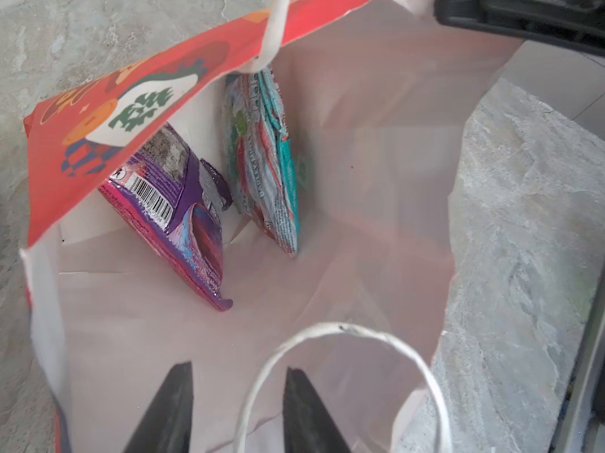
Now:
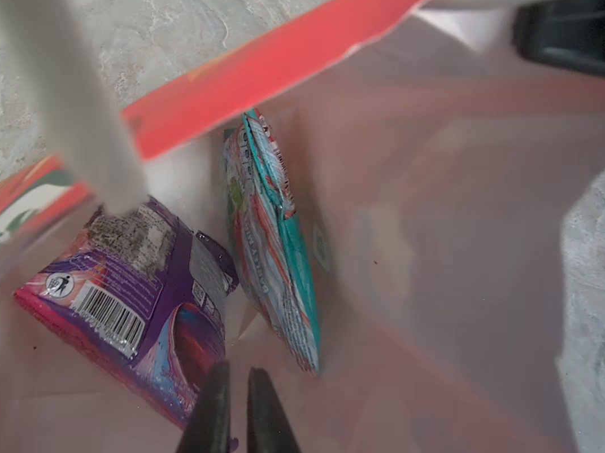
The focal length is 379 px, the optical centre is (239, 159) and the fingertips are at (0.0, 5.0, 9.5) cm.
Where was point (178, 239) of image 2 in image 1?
[190, 159]
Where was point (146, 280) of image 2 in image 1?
[172, 180]
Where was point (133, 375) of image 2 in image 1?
[166, 241]
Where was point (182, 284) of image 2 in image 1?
[195, 190]
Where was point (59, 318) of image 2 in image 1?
[118, 193]
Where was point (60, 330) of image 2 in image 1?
[116, 202]
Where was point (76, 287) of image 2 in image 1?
[127, 175]
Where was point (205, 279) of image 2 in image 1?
[209, 192]
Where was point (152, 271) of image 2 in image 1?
[176, 175]
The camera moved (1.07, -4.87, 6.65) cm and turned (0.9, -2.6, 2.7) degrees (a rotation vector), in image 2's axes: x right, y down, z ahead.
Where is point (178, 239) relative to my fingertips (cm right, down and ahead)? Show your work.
Match in image 1: (190, 159)
Lens distortion: small
With the camera's turn undone = (190, 159) rotated by (-0.9, 2.6, -2.7) degrees = (208, 167)
Parallax in y = 167 - 239 = -72 px
Pixels from centre = 167 - 159 = 8 px
Depth = (focal length · move down - pixels from centre · move ahead) / parallax = (379 · (-4.87) - 8 · 6.65) / (-72) = (-1845.73 - 53.2) / (-72) = -1898.93 / (-72) = 26.4 cm
Right of the camera ≈ -4.3 cm
Down from the camera ≈ 5.2 cm
From the fingertips = (right, down, depth) - fingertips = (-4.3, 5.2, 26.4) - (0.0, 5.0, 9.5) = (-4.3, 0.2, 16.9) cm
Between the fingers? no
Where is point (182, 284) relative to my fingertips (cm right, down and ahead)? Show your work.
Match in image 1: (195, 190)
Lens distortion: small
With the camera's turn undone = (195, 190) rotated by (-0.9, 2.6, -2.7) degrees = (214, 197)
Parallax in y = 197 - 284 = -87 px
Pixels from centre = 197 - 159 = 38 px
Depth = (focal length · move down - pixels from centre · move ahead) / parallax = (379 · (-4.87) - 38 · 6.65) / (-87) = (-1845.73 - 252.7) / (-87) = -2098.43 / (-87) = 24.1 cm
Right of the camera ≈ -3.6 cm
Down from the camera ≈ 7.4 cm
From the fingertips = (right, down, depth) - fingertips = (-3.6, 7.4, 24.1) - (0.0, 5.0, 9.5) = (-3.6, 2.4, 14.6) cm
Between the fingers? no
